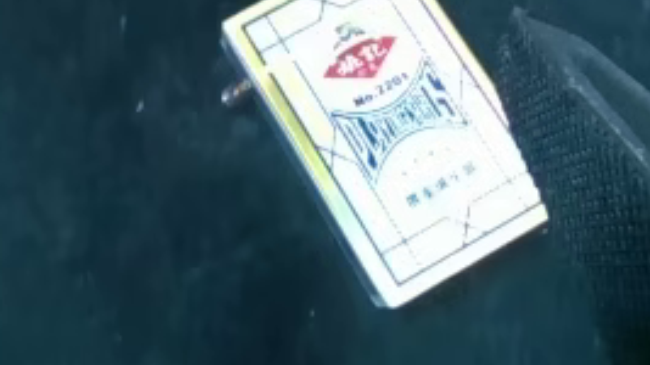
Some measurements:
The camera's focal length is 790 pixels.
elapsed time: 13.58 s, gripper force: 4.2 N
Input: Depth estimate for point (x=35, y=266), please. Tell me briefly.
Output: Looks like 23.5 centimetres.
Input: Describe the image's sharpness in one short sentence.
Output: The image is soft and somewhat blurry, with fine details hard to make out.
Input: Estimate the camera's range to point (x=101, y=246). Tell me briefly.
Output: Maybe 23.9 centimetres.
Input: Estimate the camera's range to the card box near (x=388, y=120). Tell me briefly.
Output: Maybe 24.2 centimetres.
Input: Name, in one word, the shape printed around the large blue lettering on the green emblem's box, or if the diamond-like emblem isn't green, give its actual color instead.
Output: Red
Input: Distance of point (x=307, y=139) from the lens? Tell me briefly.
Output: Depth: 23.7 centimetres.
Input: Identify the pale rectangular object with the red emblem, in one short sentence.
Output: It is a boxed pack of playing cards.
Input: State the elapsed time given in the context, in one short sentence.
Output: The elapsed time is 13.58 s.
